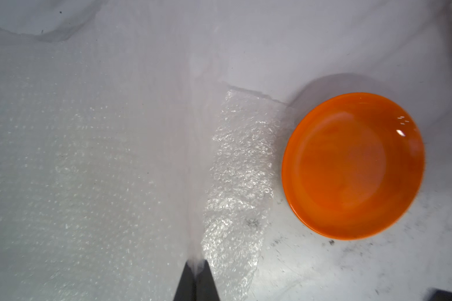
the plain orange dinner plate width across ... 5.8 inches
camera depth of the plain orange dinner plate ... 8.9 inches
